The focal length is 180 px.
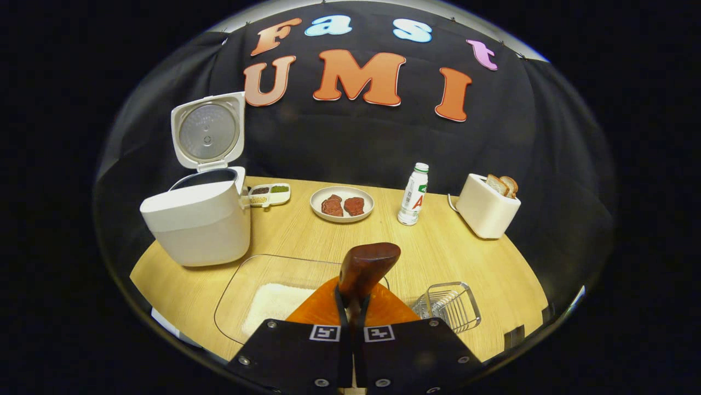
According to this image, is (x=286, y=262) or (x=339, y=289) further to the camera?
(x=286, y=262)

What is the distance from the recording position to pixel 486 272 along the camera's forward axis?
0.30 metres

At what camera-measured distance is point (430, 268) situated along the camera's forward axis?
339mm

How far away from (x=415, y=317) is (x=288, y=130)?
84.6cm

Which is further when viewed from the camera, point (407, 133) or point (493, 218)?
point (407, 133)

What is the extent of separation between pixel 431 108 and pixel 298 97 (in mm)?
579

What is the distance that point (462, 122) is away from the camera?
608mm

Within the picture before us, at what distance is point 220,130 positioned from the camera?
352 mm

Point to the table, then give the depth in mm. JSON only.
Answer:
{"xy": [307, 230], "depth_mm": 454}

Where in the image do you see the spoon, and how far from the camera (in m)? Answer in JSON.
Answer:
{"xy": [365, 269], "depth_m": 0.089}

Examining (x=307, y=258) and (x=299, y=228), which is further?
(x=299, y=228)

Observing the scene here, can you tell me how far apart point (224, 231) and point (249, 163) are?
0.72m

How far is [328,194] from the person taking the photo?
2.056 feet

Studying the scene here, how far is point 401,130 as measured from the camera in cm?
67.6

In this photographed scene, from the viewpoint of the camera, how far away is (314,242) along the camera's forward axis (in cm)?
41.1

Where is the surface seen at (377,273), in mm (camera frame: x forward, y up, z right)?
(92, -47, 14)

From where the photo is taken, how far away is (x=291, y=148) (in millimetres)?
768

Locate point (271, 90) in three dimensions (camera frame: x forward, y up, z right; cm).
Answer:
(60.9, 58.9, -37.9)

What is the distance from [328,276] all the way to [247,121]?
88.4cm
